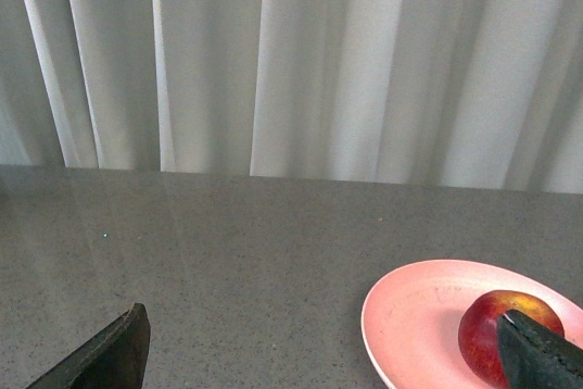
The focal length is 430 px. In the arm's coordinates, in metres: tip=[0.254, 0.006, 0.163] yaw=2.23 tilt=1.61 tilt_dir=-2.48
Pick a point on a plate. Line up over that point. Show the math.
Plate: pixel (420, 334)
Spot straight below the gripper: below the picture
Gap right in the picture ≈ 0.138 m
Gap up in the picture ≈ 0.248 m
Picture right, in the arm's axes = (cos(yaw), sin(yaw)) = (cos(2.23), sin(2.23)) = (-0.612, 0.790)
Picture up, in the arm's axes = (-sin(yaw), cos(yaw)) = (-0.790, -0.612)
Move = gap right × picture right + gap up × picture up = 0.138 × (-0.612, 0.790) + 0.248 × (-0.790, -0.612) = (-0.280, -0.043) m
Target = tip + move = (0.254, 0.006) + (-0.280, -0.043) = (-0.026, -0.037) m
Length of the move = √((-0.280)² + (-0.043)²) = 0.283 m
Lined up before moving (within 0.02 m)? 0.283 ≥ 0.02, so no
